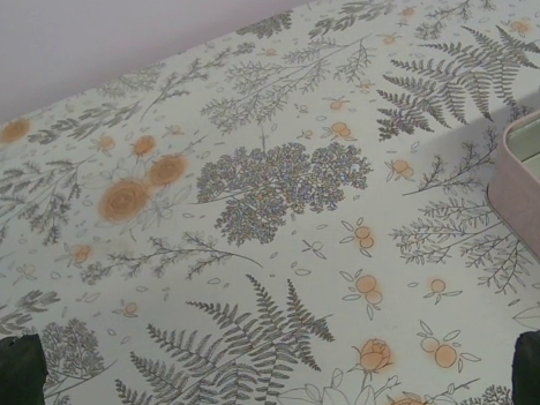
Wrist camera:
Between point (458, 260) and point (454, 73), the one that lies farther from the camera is point (454, 73).
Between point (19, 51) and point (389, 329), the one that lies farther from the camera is point (19, 51).
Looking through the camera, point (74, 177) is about 0.414 m away.
